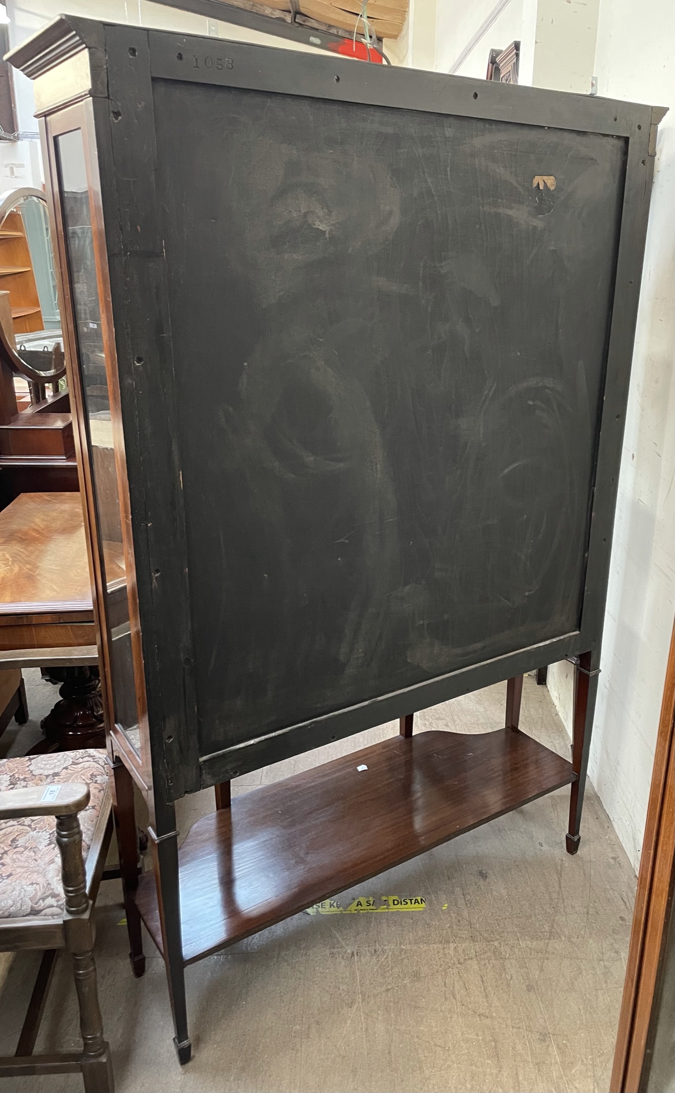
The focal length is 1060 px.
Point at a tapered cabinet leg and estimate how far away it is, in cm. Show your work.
Pixel: (173, 936)
Edge pixels: (164, 837), (181, 1065)
Span in the image = √((181 − 164)² + (1065 − 837)²) = 229 px
True span ≈ 43.0 cm
Depth = focal length × true span ÷ span in the image = 1060 × 43.0 ÷ 229 = 199.0 cm
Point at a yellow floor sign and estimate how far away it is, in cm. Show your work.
Pixel: (368, 905)
Edge pixels: (305, 912), (425, 902)
Span in the image = √((425 − 305)² + (912 − 902)²) = 120 px
True span ≈ 28.7 cm
Depth = focal length × true span ÷ span in the image = 1060 × 28.7 ÷ 120 = 253.5 cm
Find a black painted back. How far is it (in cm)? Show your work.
Pixel: (378, 391)
Edge pixels: (361, 697), (394, 113)
Span in the image = √((394 − 361)² + (697 − 113)²) = 585 px
True span ≈ 108.1 cm
Depth = focal length × true span ÷ span in the image = 1060 × 108.1 ÷ 585 = 195.9 cm
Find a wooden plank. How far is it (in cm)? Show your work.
Pixel: (344, 827)
Edge pixels: (141, 913), (541, 745)
Span in the image = √((541 − 141)² + (913 − 745)²) = 434 px
True span ≈ 99.9 cm
Depth = focal length × true span ÷ span in the image = 1060 × 99.9 ÷ 434 = 244.0 cm
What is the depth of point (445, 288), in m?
1.969
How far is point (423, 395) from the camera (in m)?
2.006
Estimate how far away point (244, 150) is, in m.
1.699
